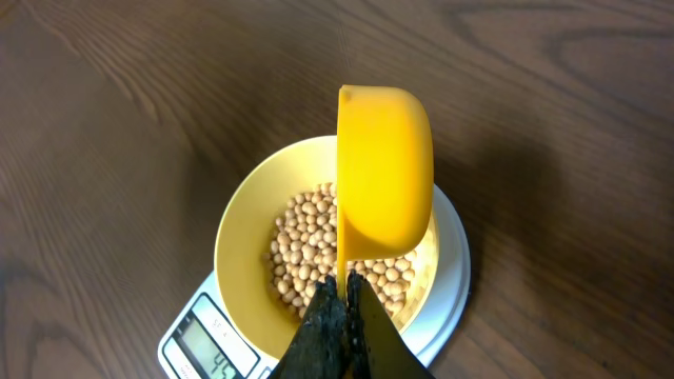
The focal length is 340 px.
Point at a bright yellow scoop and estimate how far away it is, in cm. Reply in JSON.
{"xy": [384, 145], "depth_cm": 10.1}
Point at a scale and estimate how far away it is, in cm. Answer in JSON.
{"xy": [204, 352], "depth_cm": 23.7}
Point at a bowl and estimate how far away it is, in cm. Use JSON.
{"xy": [300, 166], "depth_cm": 20.7}
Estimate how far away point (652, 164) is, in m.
0.218
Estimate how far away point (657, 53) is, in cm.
24.4
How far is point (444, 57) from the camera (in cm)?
29.7
